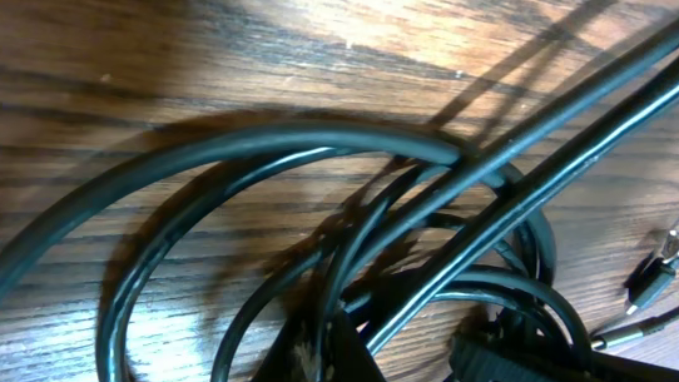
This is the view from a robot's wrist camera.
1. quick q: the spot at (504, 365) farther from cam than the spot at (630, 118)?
yes
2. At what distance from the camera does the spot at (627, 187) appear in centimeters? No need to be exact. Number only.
13
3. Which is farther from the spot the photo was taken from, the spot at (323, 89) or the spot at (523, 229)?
spot at (523, 229)
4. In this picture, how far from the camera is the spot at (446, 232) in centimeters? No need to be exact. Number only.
10
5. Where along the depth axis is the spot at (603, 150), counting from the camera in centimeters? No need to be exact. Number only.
8
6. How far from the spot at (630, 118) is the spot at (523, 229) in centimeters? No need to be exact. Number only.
4
